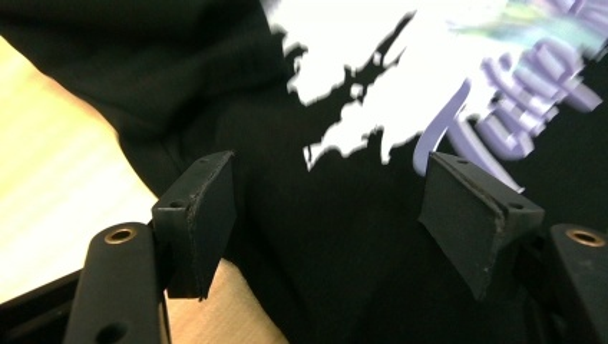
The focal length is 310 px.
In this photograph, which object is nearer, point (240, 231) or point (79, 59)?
point (240, 231)

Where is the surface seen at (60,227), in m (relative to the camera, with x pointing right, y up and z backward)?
(-0.094, -0.021, -0.120)

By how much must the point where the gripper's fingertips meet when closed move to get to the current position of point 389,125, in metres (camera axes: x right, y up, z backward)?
(0.021, 0.019, -0.001)

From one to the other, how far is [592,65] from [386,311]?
11.8 cm

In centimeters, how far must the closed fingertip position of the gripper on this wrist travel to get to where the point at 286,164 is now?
1.8

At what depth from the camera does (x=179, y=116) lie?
114 mm

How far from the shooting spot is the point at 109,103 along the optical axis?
0.388ft

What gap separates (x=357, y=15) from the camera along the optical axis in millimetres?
138

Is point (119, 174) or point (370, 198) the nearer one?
point (370, 198)

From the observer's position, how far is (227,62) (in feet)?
0.387

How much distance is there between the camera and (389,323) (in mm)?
87

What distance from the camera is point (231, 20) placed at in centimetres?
13.0

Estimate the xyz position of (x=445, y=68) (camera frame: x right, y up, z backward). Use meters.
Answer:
(0.055, 0.040, -0.120)

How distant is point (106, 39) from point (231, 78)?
59 millimetres

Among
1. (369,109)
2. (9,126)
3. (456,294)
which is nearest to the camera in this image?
(456,294)

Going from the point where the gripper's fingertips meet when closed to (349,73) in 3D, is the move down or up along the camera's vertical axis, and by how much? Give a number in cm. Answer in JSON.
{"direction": "up", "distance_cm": 4.0}

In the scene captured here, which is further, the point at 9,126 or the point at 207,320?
the point at 9,126

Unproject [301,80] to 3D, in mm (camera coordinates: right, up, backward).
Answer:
(-1, 36, -121)

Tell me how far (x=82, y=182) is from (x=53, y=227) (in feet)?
0.064

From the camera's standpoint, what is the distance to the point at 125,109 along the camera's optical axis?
11.5 cm

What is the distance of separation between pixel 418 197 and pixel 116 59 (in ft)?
0.424

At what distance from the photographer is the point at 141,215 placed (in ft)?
0.389

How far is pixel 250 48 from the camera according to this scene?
4.70 inches

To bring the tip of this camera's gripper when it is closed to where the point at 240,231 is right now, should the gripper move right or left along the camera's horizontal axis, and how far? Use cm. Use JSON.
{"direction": "left", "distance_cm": 3.0}

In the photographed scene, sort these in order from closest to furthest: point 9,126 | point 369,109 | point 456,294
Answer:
point 456,294 < point 369,109 < point 9,126

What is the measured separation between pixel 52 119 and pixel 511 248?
6.99 inches

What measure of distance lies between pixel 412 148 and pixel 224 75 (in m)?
0.075
